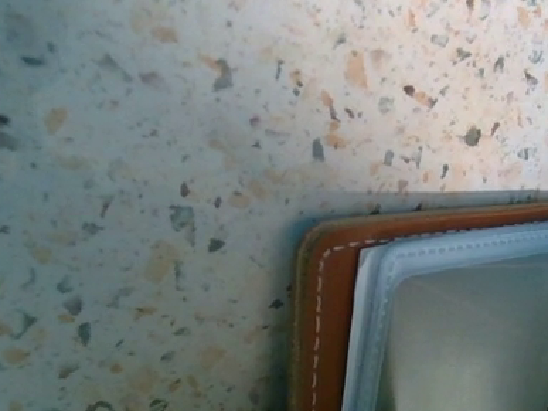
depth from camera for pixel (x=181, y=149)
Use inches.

It's about 2.7 in away.

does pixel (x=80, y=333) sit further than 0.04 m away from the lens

Yes

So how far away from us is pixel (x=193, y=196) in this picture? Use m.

Close to 0.070 m.

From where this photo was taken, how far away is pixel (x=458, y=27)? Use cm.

Looks like 8.3 cm.

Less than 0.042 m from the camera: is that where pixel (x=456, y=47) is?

No

